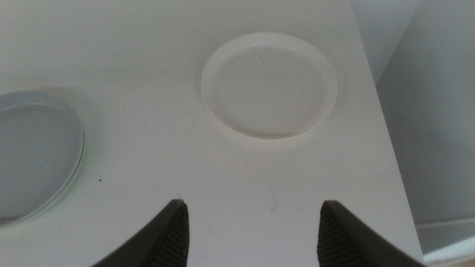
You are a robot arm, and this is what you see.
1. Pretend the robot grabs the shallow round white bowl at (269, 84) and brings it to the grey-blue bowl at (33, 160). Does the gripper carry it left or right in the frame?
Left.
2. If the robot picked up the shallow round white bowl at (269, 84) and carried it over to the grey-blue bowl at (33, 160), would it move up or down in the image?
Down.
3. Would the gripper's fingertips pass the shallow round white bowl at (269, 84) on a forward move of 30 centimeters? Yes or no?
No.
